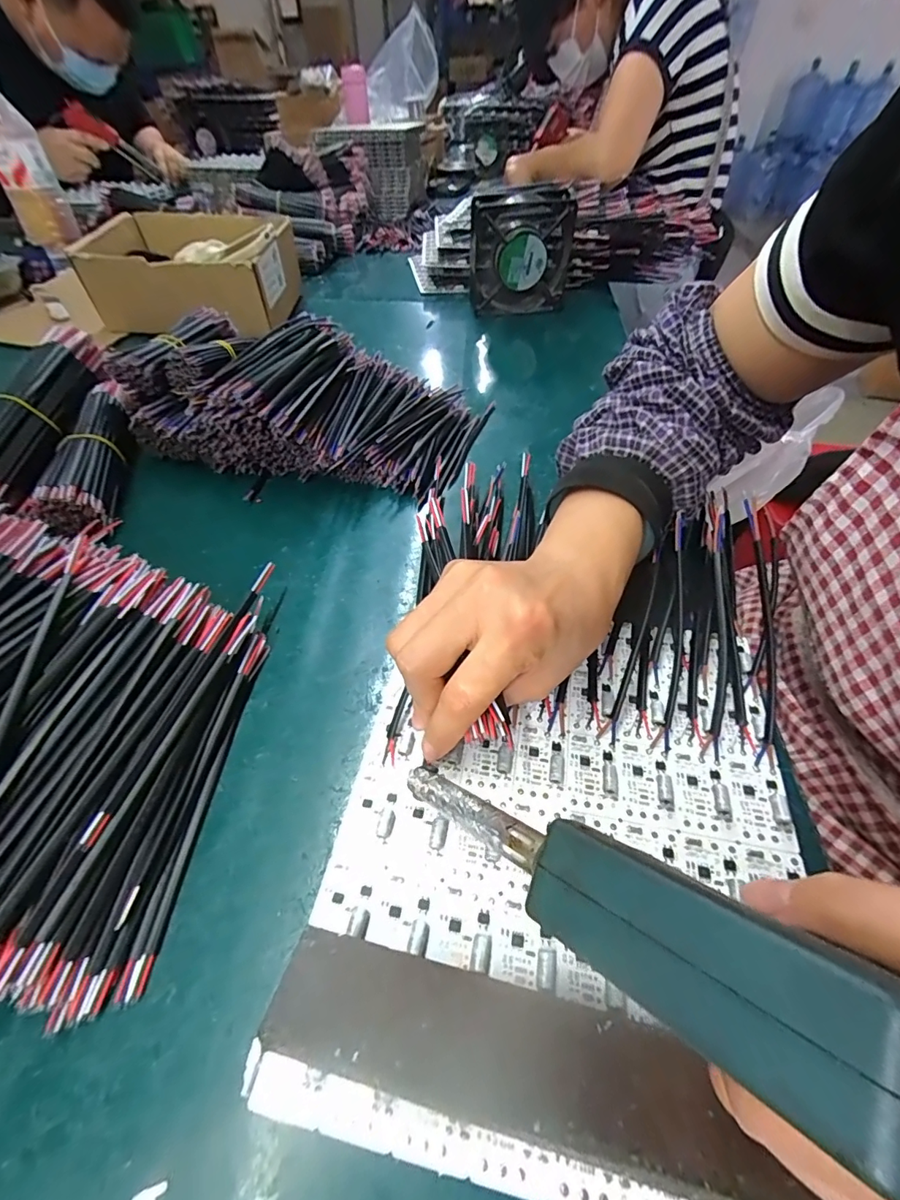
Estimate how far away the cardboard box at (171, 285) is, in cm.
58.4
